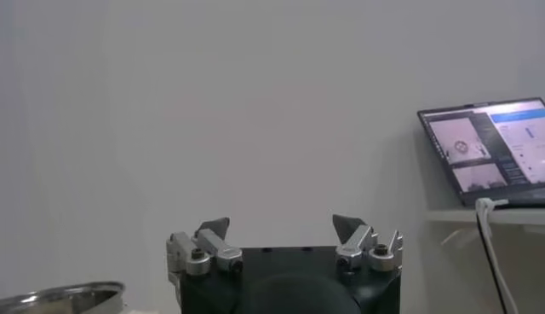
* **nearest to cam (the point at (424, 209)|the point at (513, 264)):** point at (513, 264)
* **camera depth of the point at (169, 113) (millimeters):** 666
* **the point at (349, 60) camera range (millimeters):** 731
